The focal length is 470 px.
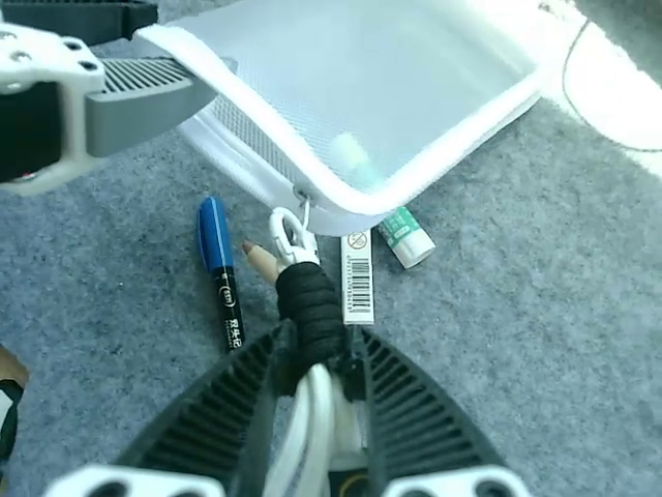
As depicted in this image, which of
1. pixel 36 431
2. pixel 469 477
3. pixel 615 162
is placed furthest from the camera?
pixel 615 162

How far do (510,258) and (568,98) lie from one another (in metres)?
0.119

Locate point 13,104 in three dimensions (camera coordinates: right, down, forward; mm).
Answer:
(-85, -37, 120)

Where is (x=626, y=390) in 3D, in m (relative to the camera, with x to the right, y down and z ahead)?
(0.144, 0.072, 0.238)

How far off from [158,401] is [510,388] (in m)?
0.172

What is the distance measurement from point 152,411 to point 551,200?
24.2 centimetres

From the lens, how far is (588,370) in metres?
0.240

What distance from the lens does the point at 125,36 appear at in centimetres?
19.5

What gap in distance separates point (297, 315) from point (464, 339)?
13.9 cm

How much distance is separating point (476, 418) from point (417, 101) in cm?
17.9

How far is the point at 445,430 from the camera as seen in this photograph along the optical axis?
8.8 centimetres

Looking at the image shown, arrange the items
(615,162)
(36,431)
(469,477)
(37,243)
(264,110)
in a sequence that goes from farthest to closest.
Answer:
(615,162), (37,243), (36,431), (264,110), (469,477)

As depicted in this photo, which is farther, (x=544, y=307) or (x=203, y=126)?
(x=544, y=307)

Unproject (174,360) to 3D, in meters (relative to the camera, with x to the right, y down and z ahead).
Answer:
(-0.083, 0.055, 0.230)

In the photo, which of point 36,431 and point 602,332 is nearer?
point 36,431

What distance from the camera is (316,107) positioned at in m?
0.266

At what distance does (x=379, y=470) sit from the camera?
0.260 feet

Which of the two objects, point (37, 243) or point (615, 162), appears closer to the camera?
point (37, 243)

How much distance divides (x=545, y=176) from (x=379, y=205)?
14.1 cm

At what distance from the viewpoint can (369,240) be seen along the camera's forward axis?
24.0 cm

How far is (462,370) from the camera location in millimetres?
237

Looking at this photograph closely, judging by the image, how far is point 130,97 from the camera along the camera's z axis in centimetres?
14.1

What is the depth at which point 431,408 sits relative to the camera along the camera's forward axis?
94 millimetres
